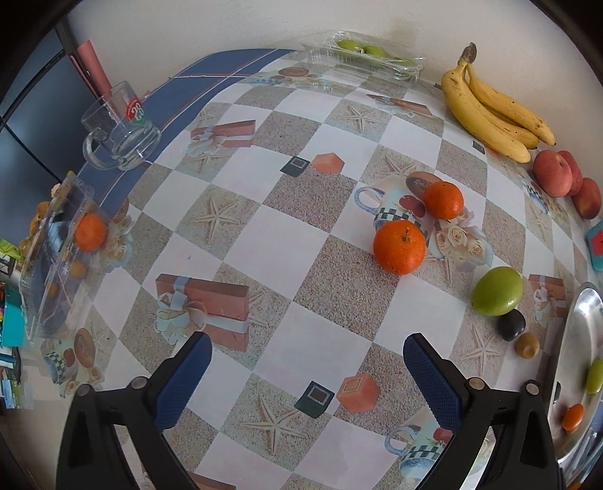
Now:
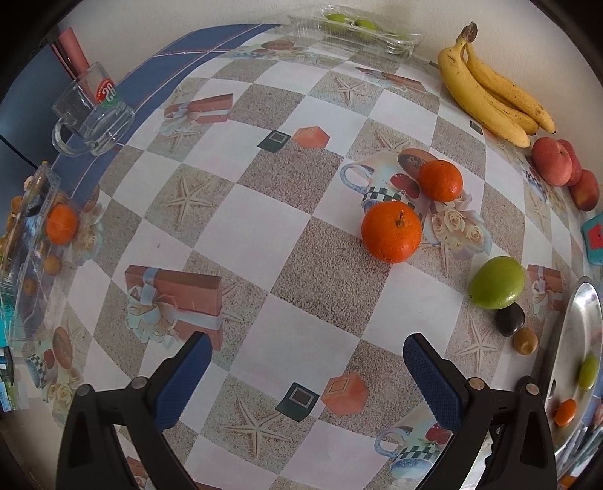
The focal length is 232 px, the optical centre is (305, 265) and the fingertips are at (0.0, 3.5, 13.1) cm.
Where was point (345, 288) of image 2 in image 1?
[359, 298]
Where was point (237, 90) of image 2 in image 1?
[259, 117]
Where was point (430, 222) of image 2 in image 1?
[435, 239]
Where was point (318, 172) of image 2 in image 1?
[334, 195]
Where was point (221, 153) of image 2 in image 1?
[247, 176]
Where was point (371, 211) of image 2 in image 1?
[381, 229]
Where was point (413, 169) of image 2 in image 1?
[419, 190]
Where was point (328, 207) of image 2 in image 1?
[344, 226]
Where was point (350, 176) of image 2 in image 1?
[363, 198]
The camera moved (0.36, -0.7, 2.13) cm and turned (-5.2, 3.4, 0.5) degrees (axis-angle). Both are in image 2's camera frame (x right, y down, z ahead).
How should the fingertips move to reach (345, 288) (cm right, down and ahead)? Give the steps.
Same point in image 1: (359, 298)
Lens distortion: small
Corrected for the turn = (359, 298) rotated by (5.2, -3.4, -0.5) degrees = (344, 276)
Shift in y = 276 − 288 = -12 px
Pixels from centre = 276 − 265 = 11 px
Depth = (focal length × move down − pixels from centre × move ahead) ÷ shift = (232 × (-0.7) − 11 × 2.13) ÷ (-12) = (-162.4 − 23.43) ÷ (-12) = -185.83 ÷ (-12) = 15.5 cm
Right of the camera = (x − centre x) × depth ÷ focal length = (345 − 305) × 15.5 ÷ 232 = 2.7 cm
Down from the camera = (y − centre y) × depth ÷ focal length = (288 − 265) × 15.5 ÷ 232 = 1.5 cm
Offset = (right, down, depth) − fingertips = (2.7, 1.5, 15.5) − (0.0, 3.5, 13.1) = (2.7, -2.0, 2.4) cm
Between the fingers? no
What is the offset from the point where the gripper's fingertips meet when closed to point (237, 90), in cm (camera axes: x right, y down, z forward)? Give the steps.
Same point in image 1: (259, 117)
Lens distortion: too large to triangulate
Estimated depth ≈ 19.6 cm
Right of the camera ≈ -7.5 cm
Down from the camera ≈ -19.5 cm
Offset = (right, down, depth) − fingertips = (-7.5, -19.5, 19.6) − (0.0, 3.5, 13.1) = (-7.5, -23.0, 6.5) cm
Between the fingers? no
